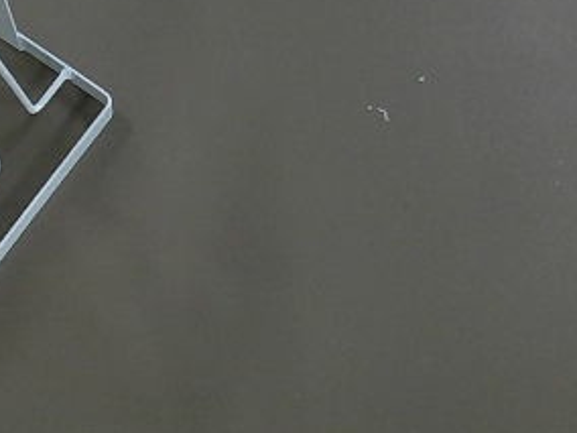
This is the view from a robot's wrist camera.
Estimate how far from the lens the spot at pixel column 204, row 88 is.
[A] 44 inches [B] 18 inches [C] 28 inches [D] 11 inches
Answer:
B
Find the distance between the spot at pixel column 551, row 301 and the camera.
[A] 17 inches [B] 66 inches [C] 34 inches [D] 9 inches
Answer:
A
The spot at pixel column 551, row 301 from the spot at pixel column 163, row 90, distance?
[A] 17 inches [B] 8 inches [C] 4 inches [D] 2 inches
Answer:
B
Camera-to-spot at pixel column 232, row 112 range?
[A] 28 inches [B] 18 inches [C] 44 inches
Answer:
B
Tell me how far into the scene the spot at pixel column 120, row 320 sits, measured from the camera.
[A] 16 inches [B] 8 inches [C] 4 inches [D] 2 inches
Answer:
A
